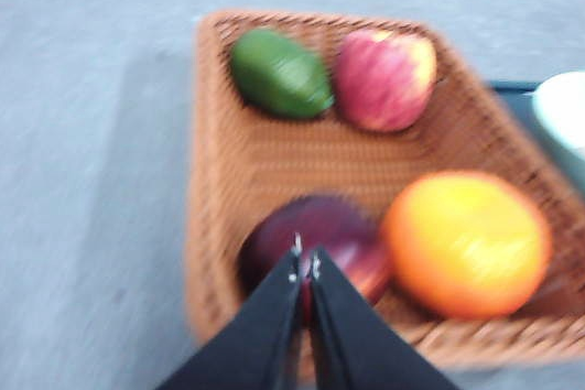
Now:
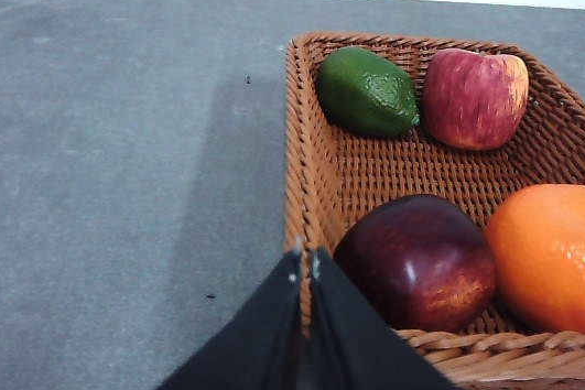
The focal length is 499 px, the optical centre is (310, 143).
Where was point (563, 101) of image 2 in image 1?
[464, 85]
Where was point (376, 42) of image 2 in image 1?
[289, 21]
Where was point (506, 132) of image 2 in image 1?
[413, 113]
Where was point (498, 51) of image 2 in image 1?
[409, 29]
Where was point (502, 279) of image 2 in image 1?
[398, 268]
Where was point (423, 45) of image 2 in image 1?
[338, 24]
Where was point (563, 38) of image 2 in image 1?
[476, 5]
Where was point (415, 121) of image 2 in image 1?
[328, 104]
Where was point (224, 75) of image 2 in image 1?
[135, 51]
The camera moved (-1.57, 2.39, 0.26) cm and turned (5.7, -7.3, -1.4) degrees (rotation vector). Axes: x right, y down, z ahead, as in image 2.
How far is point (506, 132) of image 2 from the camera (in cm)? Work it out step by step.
In image 1: (413, 113)
Lens distortion: small
With the camera's turn undone = (413, 113) rotated by (-5.7, 7.3, 1.4) degrees = (482, 166)
Disparity in y = 166 - 132 = 34 px
Pixels from centre = 166 - 143 = 23 px
Depth = (focal length · move down - pixels from centre · move ahead) / disparity = (499 · 2.39 - 23 · 0.26) / 34 = (1192.61 - 5.98) / 34 = 1186.63 / 34 = 34.9 cm
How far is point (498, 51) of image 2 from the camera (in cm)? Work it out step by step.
In image 1: (409, 29)
Lens distortion: small
With the camera's turn undone = (409, 29) rotated by (-5.7, 7.3, 1.4) degrees = (477, 81)
Disparity in y = 81 - 51 = 30 px
Pixels from centre = 81 - 143 = -62 px
Depth = (focal length · move down - pixels from centre · move ahead) / disparity = (499 · 2.39 - (-62) · 0.26) / 30 = (1192.61 - (-16.12)) / 30 = 1208.73 / 30 = 40.3 cm
